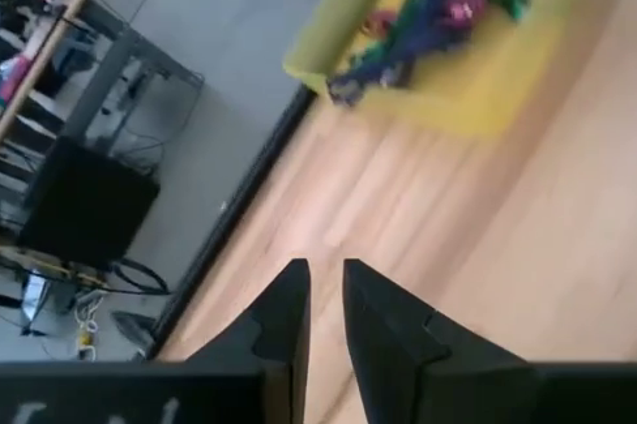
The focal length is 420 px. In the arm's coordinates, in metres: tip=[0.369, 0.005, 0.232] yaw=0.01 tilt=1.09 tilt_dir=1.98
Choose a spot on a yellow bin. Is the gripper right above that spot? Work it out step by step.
Yellow bin: at (484, 91)
Where the gripper would land: (529, 410)
Gap right in the picture: about 0.045 m, ignoring height (the point only appears left of the landing spot because of the viewpoint)
Gap up in the picture: about 0.198 m
Picture right, in the arm's axes = (cos(yaw), sin(yaw)) = (cos(0.01), sin(0.01)) = (1.000, 0.010)
Picture up, in the arm's axes = (-sin(yaw), cos(yaw)) = (-0.010, 1.000)
Move = gap right * picture right + gap up * picture up = 0.045 * (1.000, 0.010) + 0.198 * (-0.010, 1.000) = (0.043, 0.198) m
Target = tip + move = (0.369, 0.005) + (0.043, 0.198) = (0.412, 0.203) m
Distance to move = sqrt(0.043^2 + 0.198^2) = 0.203 m
Lined up (within 0.02 m)? 0.203 >= 0.02, so no
